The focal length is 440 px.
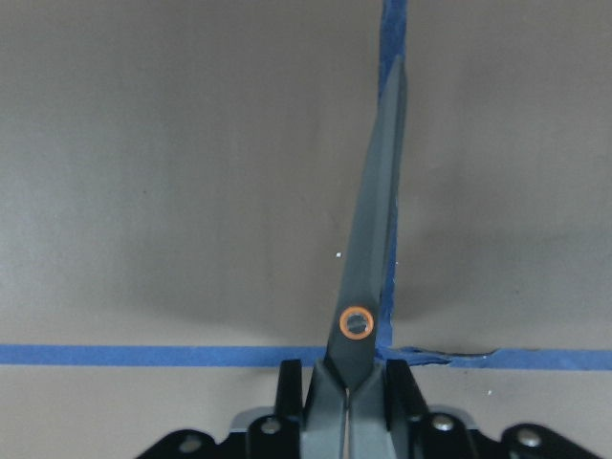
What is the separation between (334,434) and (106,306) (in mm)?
116

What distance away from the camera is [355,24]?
0.171 m

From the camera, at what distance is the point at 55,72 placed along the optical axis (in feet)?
0.575

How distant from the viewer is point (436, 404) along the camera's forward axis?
197 mm

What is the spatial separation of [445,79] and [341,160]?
5.1cm

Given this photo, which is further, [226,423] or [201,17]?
[226,423]

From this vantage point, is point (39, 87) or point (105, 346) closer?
point (39, 87)

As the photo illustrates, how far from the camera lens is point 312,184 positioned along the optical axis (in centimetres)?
18.3

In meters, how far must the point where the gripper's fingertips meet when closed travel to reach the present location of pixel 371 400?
0.022

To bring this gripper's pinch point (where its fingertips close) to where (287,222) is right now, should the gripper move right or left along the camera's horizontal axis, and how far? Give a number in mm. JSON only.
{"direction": "left", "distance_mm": 21}

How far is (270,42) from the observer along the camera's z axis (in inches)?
6.79

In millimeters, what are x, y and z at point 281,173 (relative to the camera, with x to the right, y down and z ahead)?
(-12, -23, 182)

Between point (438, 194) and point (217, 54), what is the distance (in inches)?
4.14

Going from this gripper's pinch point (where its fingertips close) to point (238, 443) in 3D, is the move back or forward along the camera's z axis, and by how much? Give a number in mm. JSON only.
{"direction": "back", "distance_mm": 46}

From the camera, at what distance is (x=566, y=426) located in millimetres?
202

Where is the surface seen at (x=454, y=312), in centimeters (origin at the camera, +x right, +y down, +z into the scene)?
(6.3, 3.6, 19.2)

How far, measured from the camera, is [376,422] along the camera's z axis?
5.48 inches

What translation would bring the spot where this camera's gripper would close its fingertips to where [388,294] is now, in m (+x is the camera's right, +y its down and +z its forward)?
(0.022, -0.030, 0.030)

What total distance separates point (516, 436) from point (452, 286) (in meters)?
0.089

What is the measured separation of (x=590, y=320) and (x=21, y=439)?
0.265 meters

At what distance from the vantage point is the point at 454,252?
187 mm

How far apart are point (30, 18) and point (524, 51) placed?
193mm

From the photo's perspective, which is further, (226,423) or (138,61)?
(226,423)

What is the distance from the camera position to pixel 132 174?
0.183 m

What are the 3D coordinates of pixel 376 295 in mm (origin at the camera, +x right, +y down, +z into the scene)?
(22, 22, 145)
